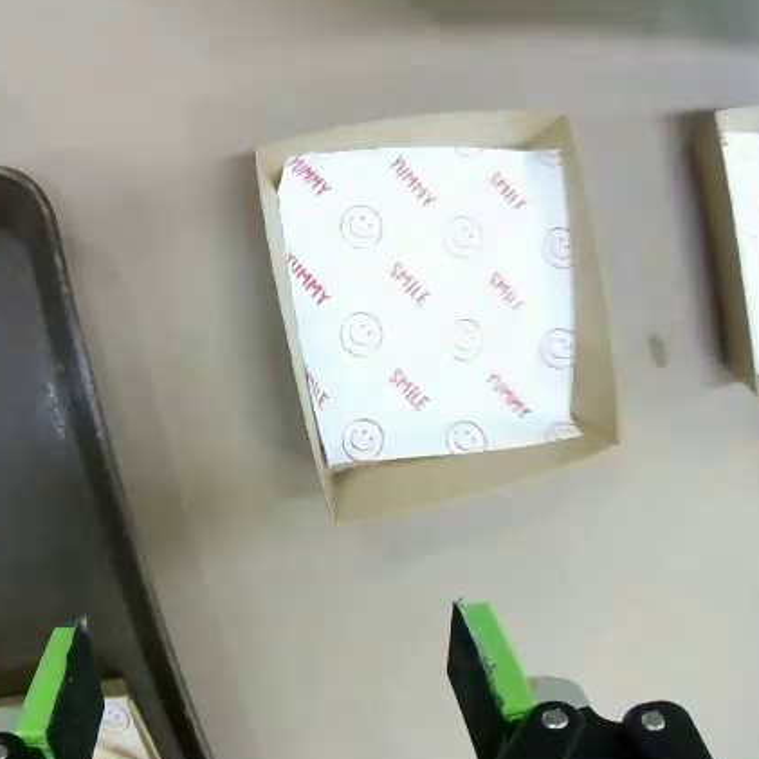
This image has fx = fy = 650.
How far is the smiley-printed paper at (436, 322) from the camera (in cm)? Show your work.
Real size ≈ 13.1 cm
Endpoints: (417, 149), (451, 453)
Apparent size = sqrt((451 - 417)^2 + (453 - 149)^2) = 306 px
Depth = focal length * real size / apparent size = 650 * 13.1 / 306 = 27.8 cm
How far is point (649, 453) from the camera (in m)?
0.30
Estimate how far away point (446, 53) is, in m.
0.25
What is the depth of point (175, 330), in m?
0.26
